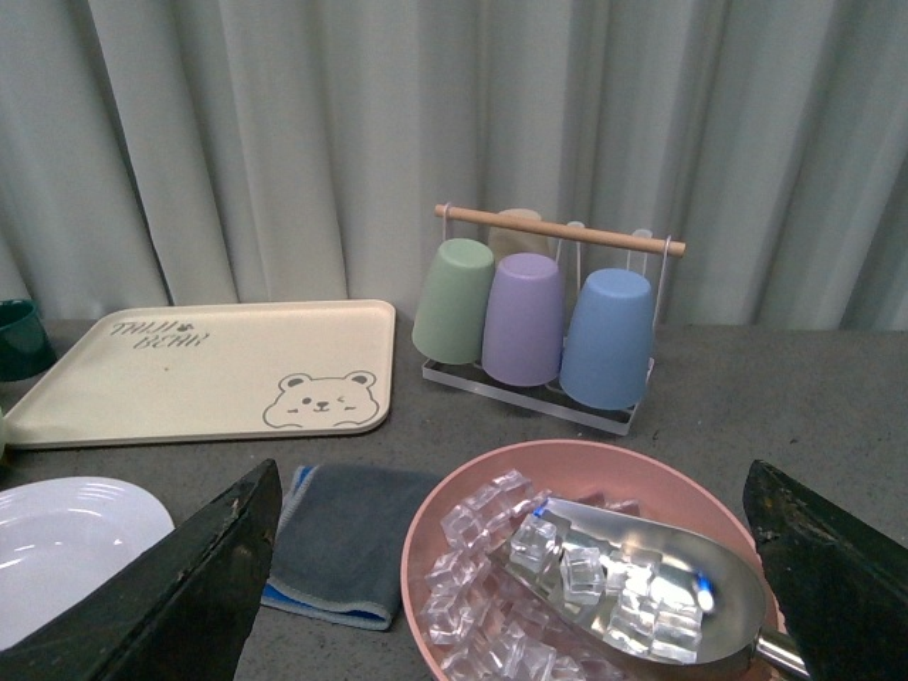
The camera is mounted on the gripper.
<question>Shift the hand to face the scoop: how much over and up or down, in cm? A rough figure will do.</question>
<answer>right 8 / down 20</answer>
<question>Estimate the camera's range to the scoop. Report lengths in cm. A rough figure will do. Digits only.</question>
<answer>34</answer>
